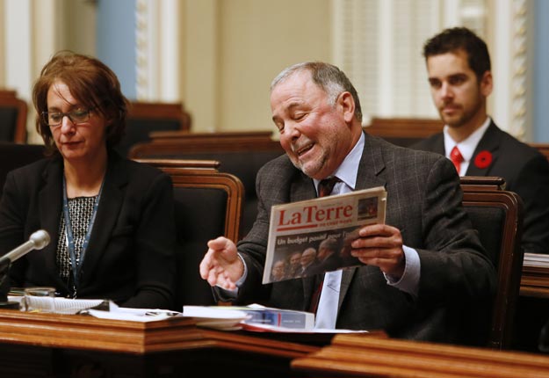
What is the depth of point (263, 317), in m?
4.145
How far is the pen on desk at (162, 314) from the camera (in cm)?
437.9
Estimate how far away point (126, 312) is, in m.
4.197
